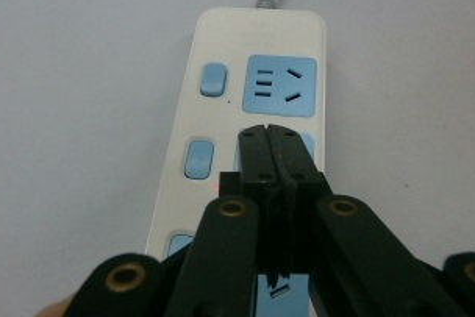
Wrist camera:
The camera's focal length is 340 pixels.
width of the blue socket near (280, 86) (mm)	34
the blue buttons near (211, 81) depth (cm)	16.8
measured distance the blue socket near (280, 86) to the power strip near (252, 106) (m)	0.018
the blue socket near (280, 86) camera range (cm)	16.5
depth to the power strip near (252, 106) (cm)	16.1
